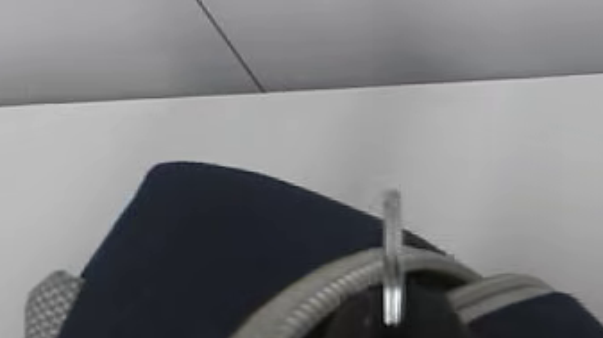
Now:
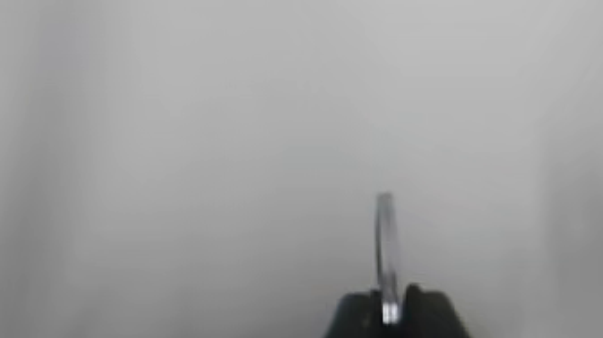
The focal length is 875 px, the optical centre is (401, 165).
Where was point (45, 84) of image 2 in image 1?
[374, 180]
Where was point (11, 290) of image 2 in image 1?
hidden
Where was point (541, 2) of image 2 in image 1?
out of view
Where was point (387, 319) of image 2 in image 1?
on the gripper
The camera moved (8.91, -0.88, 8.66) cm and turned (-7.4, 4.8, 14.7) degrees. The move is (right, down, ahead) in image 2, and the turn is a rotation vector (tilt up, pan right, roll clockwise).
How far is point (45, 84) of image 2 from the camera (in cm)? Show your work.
In image 1: (374, 180)
Lens distortion: small
Corrected for the turn = (374, 180) rotated by (7.4, -4.8, -14.7) degrees = (291, 83)
Parallax in x = 291 - 45 = 246 px
Pixels from centre = 291 - 401 = -110 px
Depth = (focal length × move right - pixels from centre × move ahead) / parallax = (875 × 8.91 - (-110) × 8.66) / 246 = (7796.25 - (-952.6)) / 246 = 8748.85 / 246 = 35.6 cm
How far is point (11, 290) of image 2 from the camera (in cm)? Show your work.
In image 1: hidden, so can't triangulate
Depth ≈ 31.4 cm
